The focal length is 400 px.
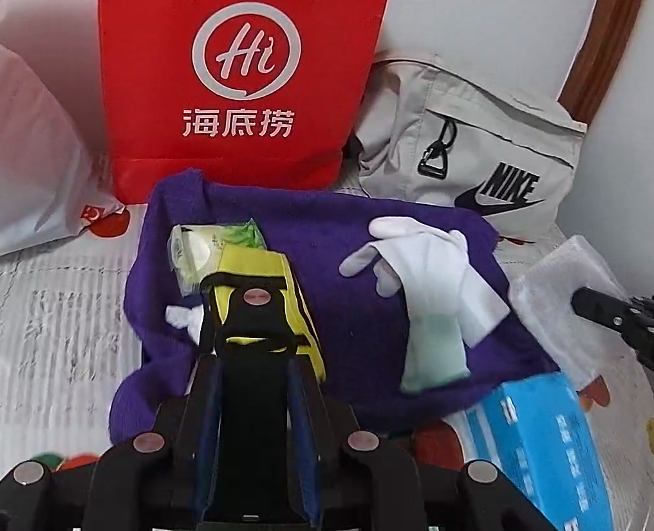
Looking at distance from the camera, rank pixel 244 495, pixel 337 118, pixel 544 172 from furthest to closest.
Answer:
pixel 544 172
pixel 337 118
pixel 244 495

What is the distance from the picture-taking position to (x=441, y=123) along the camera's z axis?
14.97 inches

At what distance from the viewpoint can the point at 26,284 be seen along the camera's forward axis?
250mm

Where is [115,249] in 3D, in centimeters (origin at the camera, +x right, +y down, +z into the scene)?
(-17.9, -1.4, 30.2)

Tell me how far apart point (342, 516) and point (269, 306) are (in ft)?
0.263

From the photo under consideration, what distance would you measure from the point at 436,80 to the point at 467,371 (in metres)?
0.271

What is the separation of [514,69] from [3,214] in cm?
68.1

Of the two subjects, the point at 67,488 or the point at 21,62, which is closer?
the point at 67,488

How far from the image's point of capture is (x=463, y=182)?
403 mm

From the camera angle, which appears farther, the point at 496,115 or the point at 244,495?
the point at 496,115

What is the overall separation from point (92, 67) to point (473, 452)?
1.609ft

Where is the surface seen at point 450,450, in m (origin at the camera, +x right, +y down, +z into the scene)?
(0.102, 0.141, 0.275)

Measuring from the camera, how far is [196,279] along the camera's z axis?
10.92 inches

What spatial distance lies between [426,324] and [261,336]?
19.7 centimetres

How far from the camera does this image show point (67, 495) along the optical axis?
57 millimetres

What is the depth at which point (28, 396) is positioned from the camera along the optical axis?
200 mm

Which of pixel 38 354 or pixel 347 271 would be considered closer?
pixel 38 354

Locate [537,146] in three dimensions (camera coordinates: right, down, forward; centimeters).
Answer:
(26.6, -14.2, 42.3)

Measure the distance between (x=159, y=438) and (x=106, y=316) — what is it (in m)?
0.226

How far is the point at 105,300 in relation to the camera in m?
0.269

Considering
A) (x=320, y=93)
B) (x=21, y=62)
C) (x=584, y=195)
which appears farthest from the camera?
(x=584, y=195)

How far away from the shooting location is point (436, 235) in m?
0.313

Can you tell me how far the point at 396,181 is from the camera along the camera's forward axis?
1.342 ft
